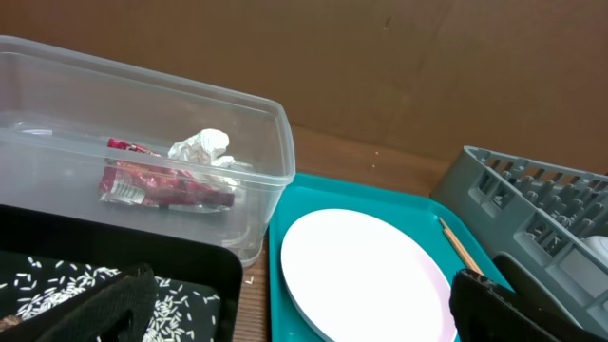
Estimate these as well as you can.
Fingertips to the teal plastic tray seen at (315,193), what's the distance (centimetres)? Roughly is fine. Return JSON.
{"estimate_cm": 35}
